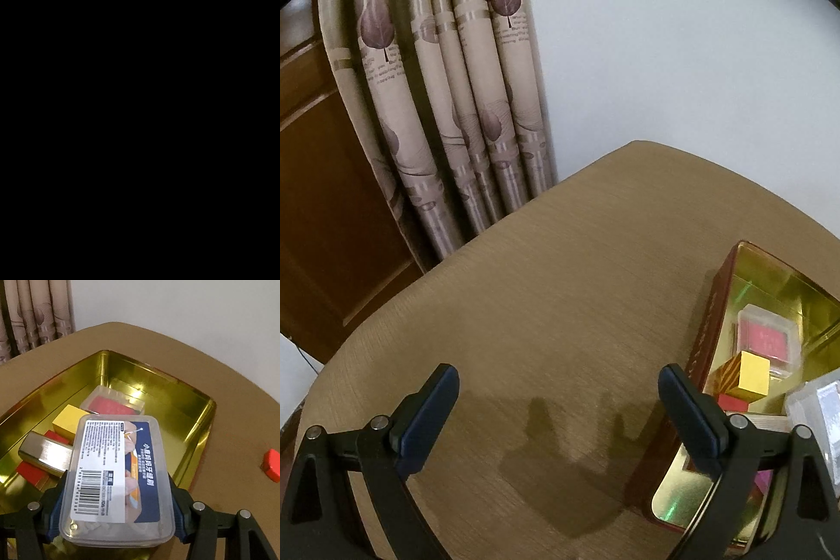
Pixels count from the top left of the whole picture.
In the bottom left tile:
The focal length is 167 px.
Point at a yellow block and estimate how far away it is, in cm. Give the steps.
Location: (68, 421)
Endpoints: (60, 435), (77, 407)
Span in the image = √((77 - 60)² + (435 - 407)²) = 33 px
True span ≈ 3.6 cm
Distance from the camera = focal length · true span / span in the image = 167 · 3.6 / 33 = 18.2 cm
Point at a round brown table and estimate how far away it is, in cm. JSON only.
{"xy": [241, 403], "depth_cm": 25.6}
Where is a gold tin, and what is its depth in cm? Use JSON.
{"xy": [190, 395], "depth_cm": 20.1}
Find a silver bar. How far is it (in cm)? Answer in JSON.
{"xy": [45, 454], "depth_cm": 15.2}
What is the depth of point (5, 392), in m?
0.238
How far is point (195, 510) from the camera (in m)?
0.072
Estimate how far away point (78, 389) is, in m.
0.235
